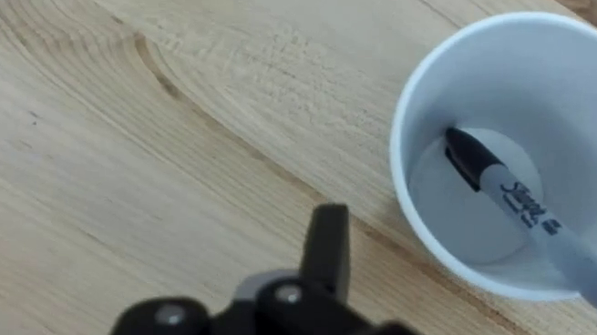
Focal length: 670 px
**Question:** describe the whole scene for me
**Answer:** A white cup sits at the right of the frame on a light wood surface, with a Sharpie marker leaning inside it, black cap down. Black gripper parts with visible screws are at the bottom edge, out of focus. The rest of the surface is clear, showing just wood grain.

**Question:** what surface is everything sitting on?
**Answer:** A light wooden tabletop

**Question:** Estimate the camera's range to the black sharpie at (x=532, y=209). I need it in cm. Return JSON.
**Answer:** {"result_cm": 21}

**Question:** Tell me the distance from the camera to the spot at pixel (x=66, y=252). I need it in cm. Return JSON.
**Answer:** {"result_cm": 31}

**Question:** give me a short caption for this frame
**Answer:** Marker inside a white cup

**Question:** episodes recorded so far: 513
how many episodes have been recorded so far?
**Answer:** 513 episodes

